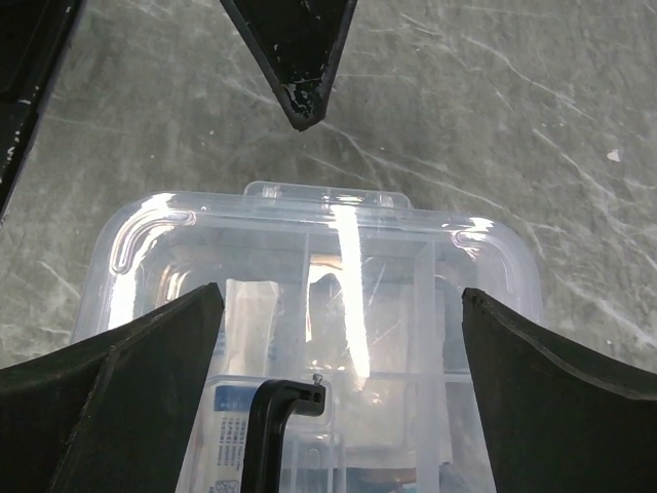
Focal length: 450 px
The z-distance from the camera to pixel (473, 90) is 35.6 centimetres.
The estimated depth of pixel (649, 51) from the camera is 38.3 centimetres.
Pixel (588, 446) has a depth from the camera of 6.7 centimetres.
Seen from the camera, of pixel (585, 103) and pixel (501, 442) the further one is pixel (585, 103).
A straight line from pixel (649, 51) to pixel (588, 446) would be 45.3 centimetres long.
